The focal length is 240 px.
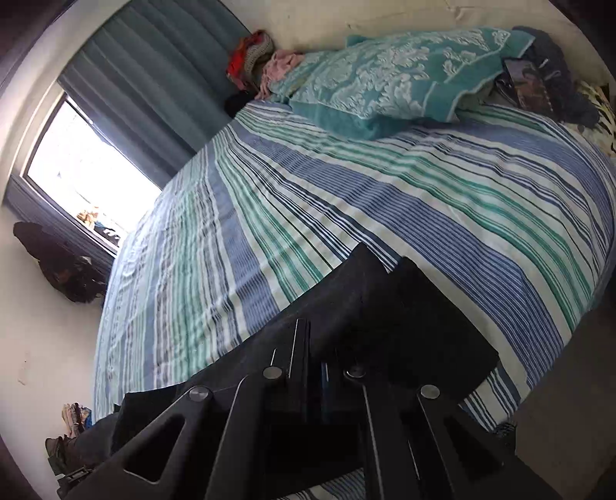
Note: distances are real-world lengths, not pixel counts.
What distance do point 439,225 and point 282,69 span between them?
1.158 m

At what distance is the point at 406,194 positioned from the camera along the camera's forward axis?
27.0cm

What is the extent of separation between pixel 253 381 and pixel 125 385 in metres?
0.650

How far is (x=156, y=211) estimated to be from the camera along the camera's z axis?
1157 millimetres

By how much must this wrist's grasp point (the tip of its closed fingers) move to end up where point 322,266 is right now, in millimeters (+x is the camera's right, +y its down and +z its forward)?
(11, -34, 156)

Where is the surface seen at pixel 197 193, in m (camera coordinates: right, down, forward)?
(-0.448, -0.276, 0.816)

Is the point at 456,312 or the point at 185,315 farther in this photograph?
the point at 185,315

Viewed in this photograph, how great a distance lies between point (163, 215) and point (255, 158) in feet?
2.133

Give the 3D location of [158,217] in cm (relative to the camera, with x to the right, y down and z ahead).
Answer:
(-79.6, -24.3, 102.0)

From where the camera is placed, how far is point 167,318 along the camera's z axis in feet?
1.473

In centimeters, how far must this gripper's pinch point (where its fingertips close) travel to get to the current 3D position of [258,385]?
6.1

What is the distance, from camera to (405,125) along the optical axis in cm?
33.4

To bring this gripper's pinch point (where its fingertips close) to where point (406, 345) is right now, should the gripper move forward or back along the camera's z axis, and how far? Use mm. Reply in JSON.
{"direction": "forward", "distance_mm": 35}

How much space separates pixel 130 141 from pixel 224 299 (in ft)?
7.774

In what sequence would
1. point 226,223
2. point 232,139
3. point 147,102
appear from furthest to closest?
point 147,102
point 232,139
point 226,223

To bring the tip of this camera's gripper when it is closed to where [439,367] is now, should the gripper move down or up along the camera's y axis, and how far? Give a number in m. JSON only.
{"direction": "down", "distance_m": 0.040}

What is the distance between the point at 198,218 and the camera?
2.198ft

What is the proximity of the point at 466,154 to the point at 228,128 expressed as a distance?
1411 millimetres

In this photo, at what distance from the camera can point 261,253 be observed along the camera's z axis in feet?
1.251

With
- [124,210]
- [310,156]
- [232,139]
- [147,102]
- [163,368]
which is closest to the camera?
[163,368]

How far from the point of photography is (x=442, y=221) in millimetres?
222

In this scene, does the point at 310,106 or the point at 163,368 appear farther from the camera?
the point at 310,106

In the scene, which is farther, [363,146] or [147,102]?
[147,102]

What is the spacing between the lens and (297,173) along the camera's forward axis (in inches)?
17.92

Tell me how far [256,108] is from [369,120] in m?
1.001

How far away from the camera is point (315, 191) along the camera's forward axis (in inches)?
15.10

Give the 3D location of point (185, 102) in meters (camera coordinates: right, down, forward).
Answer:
(-1.154, -1.469, 1.544)
